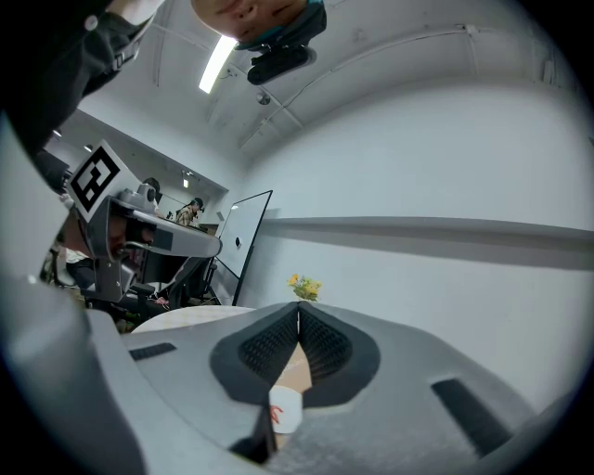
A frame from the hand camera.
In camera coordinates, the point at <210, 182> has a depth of 282.8 centimeters.
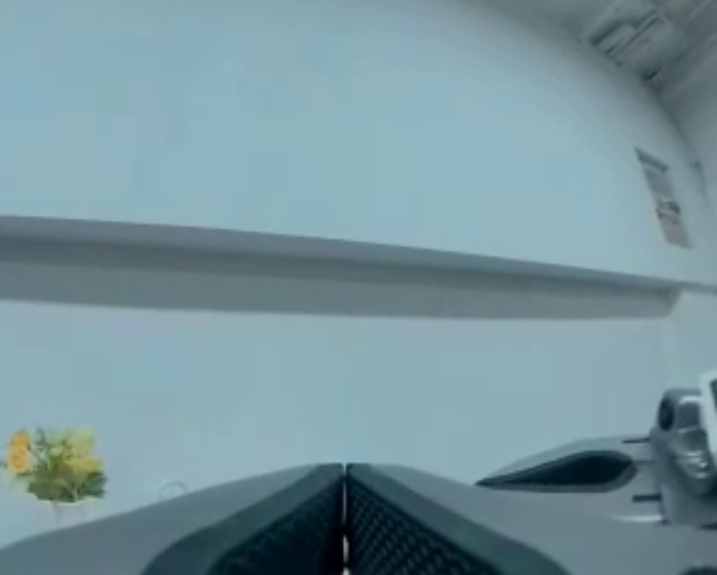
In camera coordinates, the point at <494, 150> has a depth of 116.6 centimeters.
